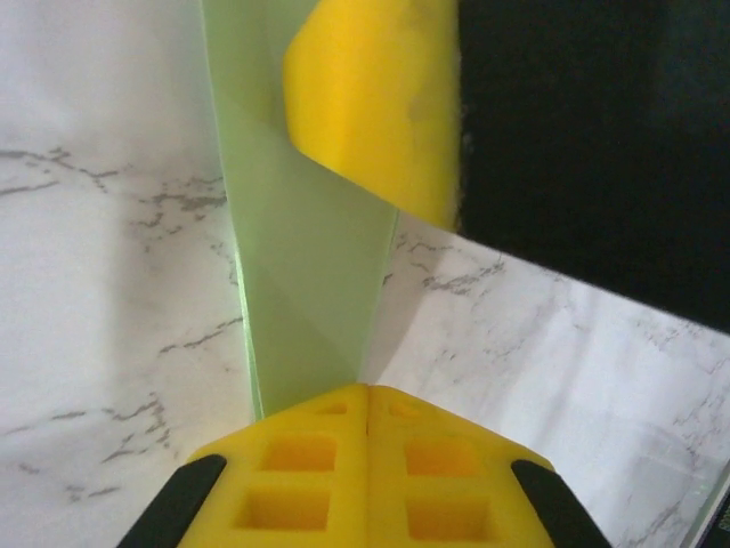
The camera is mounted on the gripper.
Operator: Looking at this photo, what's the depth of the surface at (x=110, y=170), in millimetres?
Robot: 63
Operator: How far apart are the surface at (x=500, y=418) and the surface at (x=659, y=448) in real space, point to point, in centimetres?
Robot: 13.6
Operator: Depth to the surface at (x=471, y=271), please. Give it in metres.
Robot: 0.112
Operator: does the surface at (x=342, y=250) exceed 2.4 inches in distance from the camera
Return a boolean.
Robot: true
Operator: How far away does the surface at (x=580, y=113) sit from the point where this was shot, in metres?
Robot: 0.038
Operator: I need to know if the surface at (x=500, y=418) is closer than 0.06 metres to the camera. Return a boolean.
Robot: false
